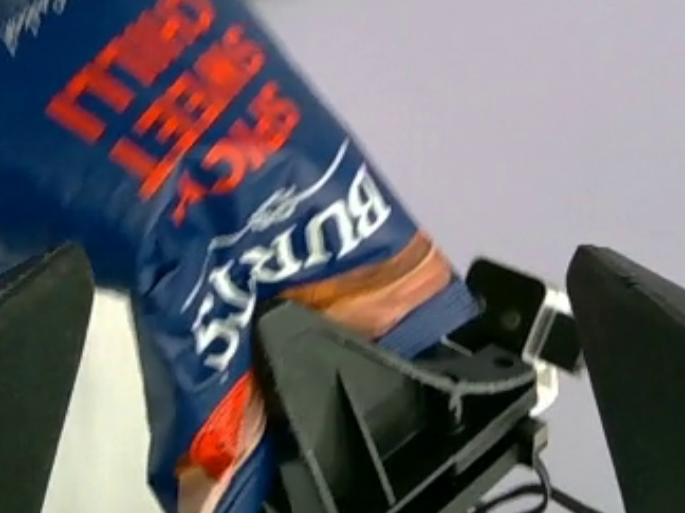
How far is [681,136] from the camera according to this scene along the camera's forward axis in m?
0.808

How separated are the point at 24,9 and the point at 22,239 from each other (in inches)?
2.19

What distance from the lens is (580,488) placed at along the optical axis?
2.521 feet

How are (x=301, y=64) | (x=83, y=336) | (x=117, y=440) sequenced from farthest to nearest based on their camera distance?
(x=301, y=64) → (x=117, y=440) → (x=83, y=336)

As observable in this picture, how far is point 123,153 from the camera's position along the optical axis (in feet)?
0.649

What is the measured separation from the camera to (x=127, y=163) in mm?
198

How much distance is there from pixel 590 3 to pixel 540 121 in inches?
5.75

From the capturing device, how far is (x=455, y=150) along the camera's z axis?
886 millimetres

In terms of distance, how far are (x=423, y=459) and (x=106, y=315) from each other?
41.4 centimetres

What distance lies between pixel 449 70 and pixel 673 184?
0.886 ft

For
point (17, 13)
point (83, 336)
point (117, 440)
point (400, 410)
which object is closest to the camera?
point (83, 336)

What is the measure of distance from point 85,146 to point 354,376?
10.8cm

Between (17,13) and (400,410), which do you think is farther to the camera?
(400,410)

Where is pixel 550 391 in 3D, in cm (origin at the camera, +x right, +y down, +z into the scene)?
(8.7, 5.6, 35.1)

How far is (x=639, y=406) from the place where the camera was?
126 mm

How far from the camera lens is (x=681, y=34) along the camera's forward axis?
0.829 m

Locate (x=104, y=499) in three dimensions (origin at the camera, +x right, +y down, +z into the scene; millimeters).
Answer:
(-164, 166, 587)

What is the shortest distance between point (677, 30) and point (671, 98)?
0.252ft

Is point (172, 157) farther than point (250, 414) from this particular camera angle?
No

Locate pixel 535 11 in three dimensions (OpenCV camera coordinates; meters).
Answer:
(0.215, -0.272, 0.890)

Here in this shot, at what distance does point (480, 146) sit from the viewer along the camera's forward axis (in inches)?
34.53

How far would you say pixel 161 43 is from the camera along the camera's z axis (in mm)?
200

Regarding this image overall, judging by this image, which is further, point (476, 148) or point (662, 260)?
point (476, 148)
